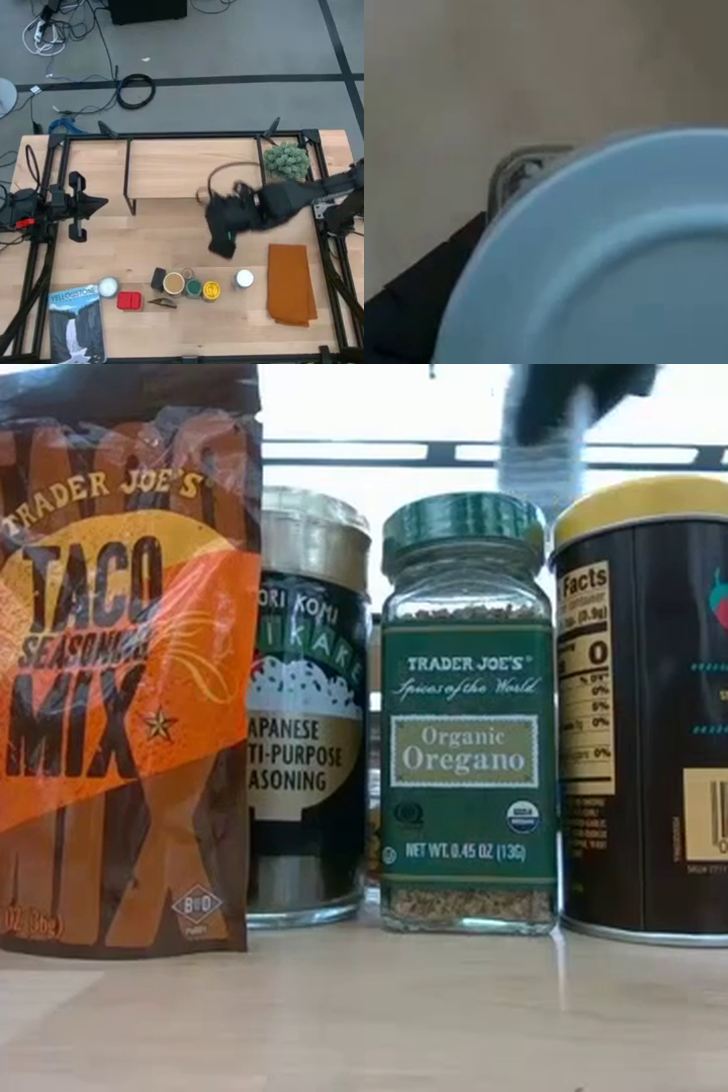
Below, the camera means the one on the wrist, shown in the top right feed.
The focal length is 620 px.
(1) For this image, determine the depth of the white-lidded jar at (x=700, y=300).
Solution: 57 mm
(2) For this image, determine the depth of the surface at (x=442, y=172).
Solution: 336 mm
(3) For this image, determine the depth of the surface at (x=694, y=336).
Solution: 57 mm
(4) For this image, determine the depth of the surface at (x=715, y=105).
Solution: 349 mm
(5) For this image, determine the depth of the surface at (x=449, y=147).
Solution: 337 mm
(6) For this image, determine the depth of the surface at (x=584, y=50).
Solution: 346 mm
